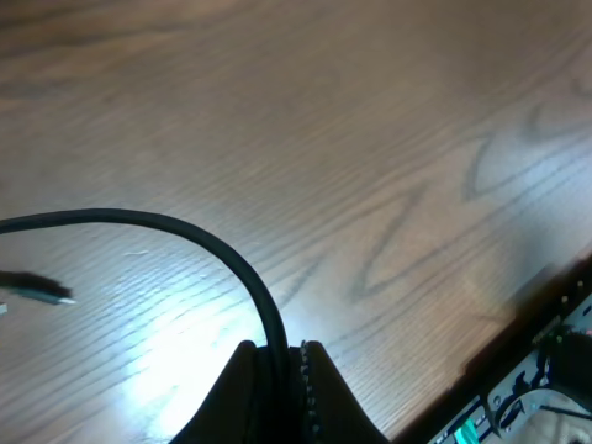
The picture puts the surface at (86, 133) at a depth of 225 millimeters.
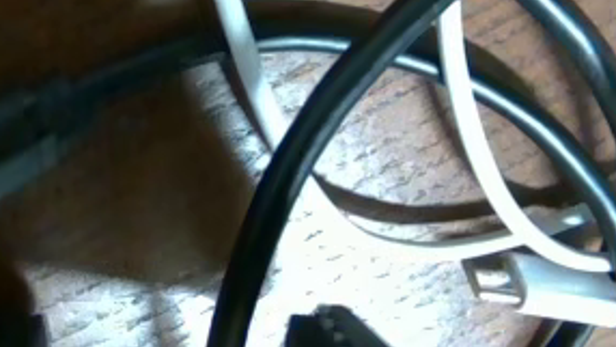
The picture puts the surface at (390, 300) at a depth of 120 millimeters.
